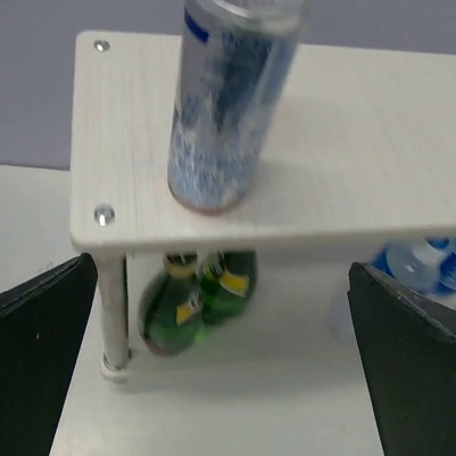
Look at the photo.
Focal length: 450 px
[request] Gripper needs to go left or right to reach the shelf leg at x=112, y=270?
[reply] left
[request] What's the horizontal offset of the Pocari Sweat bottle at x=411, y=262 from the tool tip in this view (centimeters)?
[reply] right 16.8
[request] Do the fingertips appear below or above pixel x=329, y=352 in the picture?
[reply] Above.
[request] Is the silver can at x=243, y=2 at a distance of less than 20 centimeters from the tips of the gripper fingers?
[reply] Yes.
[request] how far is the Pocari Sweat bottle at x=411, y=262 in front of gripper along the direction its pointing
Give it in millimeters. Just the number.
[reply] 156
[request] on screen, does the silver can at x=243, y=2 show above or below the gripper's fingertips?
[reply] Above.
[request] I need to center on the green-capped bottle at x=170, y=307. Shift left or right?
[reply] left
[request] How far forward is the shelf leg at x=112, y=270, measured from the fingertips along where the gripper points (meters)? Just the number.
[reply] 0.081
